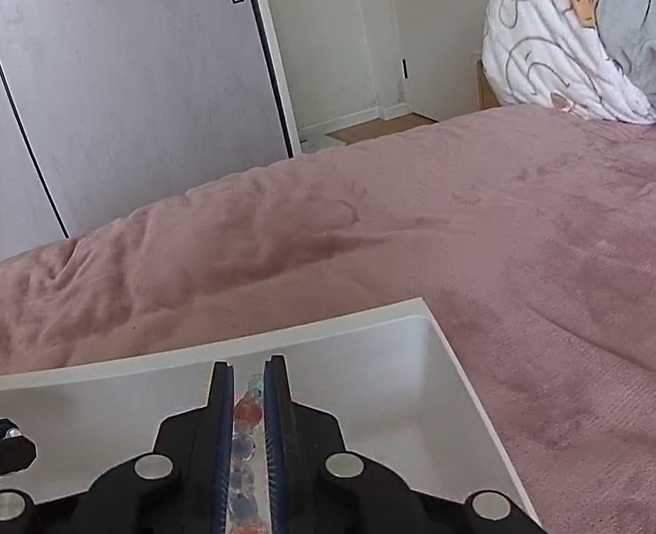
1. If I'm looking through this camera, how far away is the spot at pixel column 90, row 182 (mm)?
The spot at pixel column 90, row 182 sits about 1538 millimetres away.
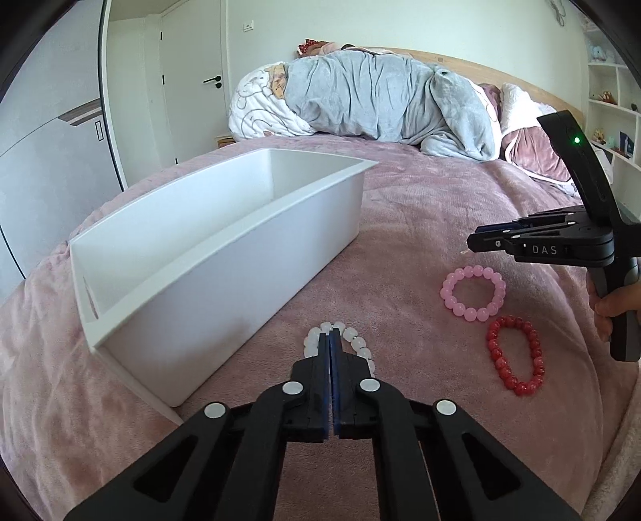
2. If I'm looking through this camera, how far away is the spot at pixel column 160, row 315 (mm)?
The spot at pixel column 160, row 315 sits about 103 millimetres away.
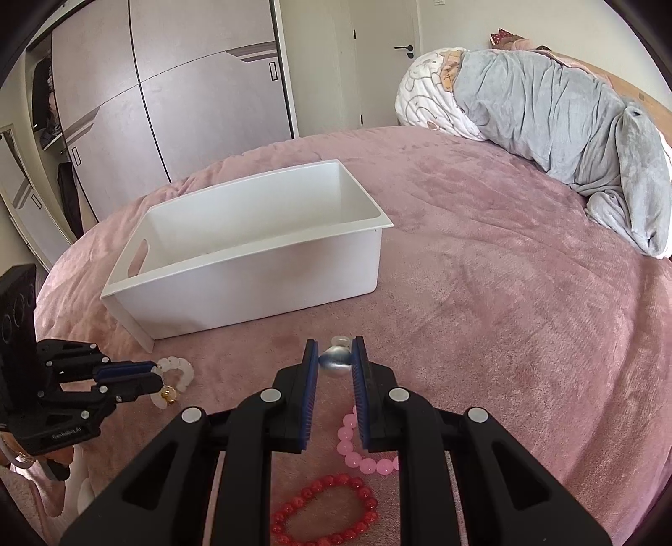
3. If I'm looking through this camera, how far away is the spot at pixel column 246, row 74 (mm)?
The spot at pixel column 246, row 74 sits about 1201 millimetres away.
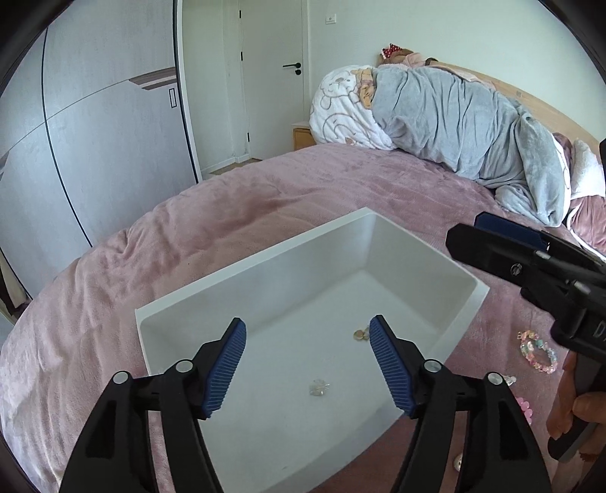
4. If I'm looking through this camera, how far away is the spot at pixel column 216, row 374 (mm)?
The spot at pixel column 216, row 374 sits about 75 millimetres away.
